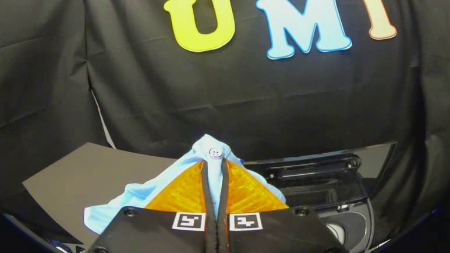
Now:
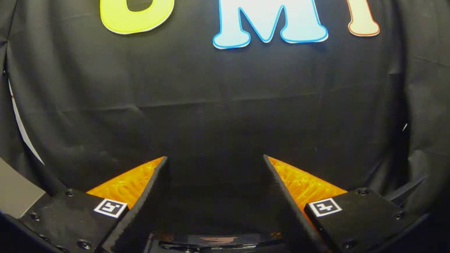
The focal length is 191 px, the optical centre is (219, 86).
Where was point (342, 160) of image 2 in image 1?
[372, 143]
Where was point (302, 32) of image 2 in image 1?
[332, 43]
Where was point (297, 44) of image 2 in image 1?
[329, 52]
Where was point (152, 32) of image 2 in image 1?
[221, 49]
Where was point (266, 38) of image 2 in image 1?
[306, 50]
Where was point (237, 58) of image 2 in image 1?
[286, 65]
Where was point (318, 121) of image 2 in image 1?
[349, 110]
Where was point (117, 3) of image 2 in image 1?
[189, 27]
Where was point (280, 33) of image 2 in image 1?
[316, 45]
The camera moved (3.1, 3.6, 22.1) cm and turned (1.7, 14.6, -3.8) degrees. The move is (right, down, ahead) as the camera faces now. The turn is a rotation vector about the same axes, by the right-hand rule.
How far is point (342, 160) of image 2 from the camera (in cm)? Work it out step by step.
Match in image 1: (372, 143)
Lens distortion: too large to triangulate
Depth by eye: about 61.5 cm
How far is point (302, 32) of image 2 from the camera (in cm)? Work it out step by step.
Match in image 1: (332, 43)
Lens distortion: too large to triangulate
Depth by eye: about 51.9 cm
